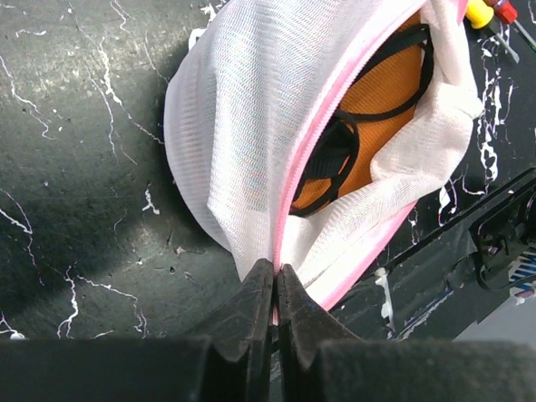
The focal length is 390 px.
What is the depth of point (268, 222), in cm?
14.8
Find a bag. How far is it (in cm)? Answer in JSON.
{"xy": [291, 138], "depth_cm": 14.2}
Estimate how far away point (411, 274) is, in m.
0.36
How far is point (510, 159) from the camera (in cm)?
41.5
